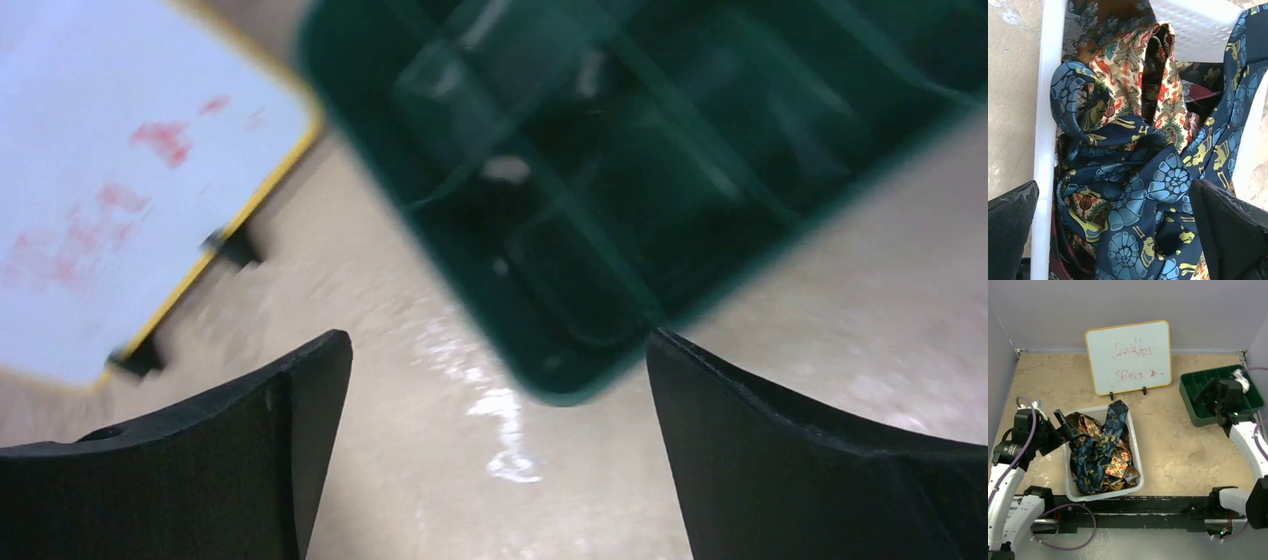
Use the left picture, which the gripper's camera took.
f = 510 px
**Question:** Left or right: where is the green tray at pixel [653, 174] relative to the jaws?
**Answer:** I'm going with right.

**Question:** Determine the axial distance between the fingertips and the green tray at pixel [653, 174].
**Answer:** Close to 13.4 cm.

